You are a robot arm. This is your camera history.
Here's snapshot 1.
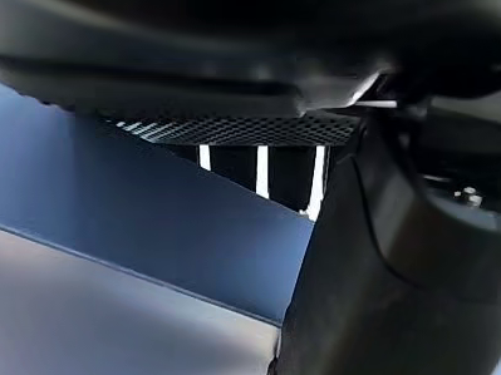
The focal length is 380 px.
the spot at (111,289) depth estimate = 9.7 centimeters.
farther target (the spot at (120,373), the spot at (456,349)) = The spot at (120,373).
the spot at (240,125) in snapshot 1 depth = 9.4 centimeters.
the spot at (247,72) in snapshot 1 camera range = 5.8 centimeters.
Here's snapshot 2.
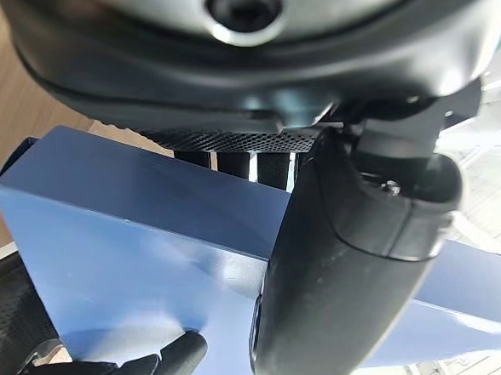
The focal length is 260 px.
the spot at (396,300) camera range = 6.2 centimeters.
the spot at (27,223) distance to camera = 9.8 centimeters.
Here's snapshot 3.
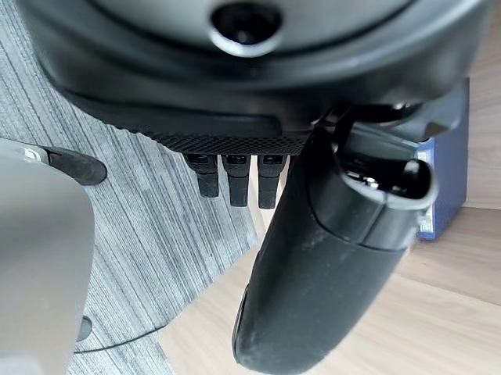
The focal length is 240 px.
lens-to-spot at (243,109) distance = 5.4 centimeters.
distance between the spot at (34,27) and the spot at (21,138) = 55.5 centimeters.
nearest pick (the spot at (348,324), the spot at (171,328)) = The spot at (348,324).
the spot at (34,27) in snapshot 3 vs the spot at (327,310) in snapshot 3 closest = The spot at (34,27) in snapshot 3.
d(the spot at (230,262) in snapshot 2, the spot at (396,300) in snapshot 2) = 5.6 centimeters.
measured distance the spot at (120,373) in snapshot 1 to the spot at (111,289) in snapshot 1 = 4.0 centimeters.
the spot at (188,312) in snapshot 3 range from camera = 58.0 centimeters.
